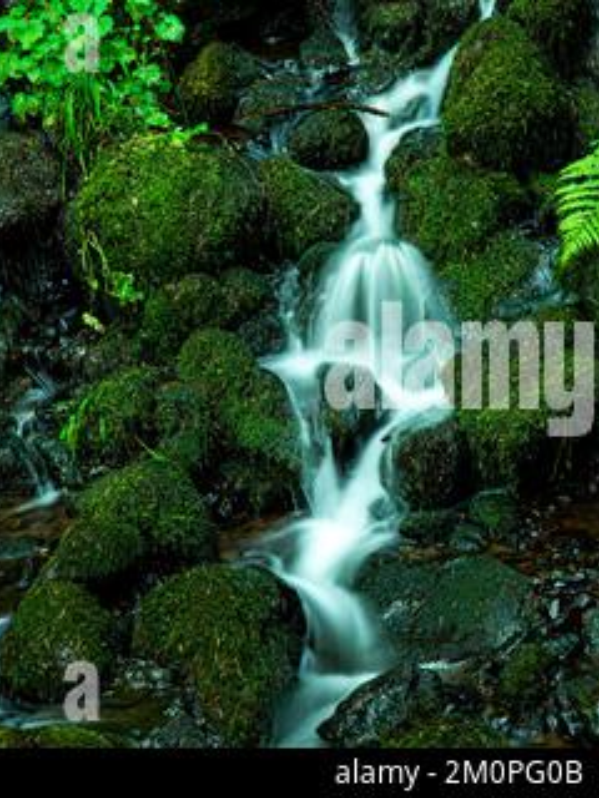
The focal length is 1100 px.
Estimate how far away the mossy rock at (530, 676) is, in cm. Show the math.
Endpoints: (526, 644), (526, 707)
Physical size ≈ 28.4 cm
Size in pixels = 707 − 644 = 63 px
Depth = focal length × physical size ÷ size in pixels = 1100 × 28.4 ÷ 63 = 495.9 cm
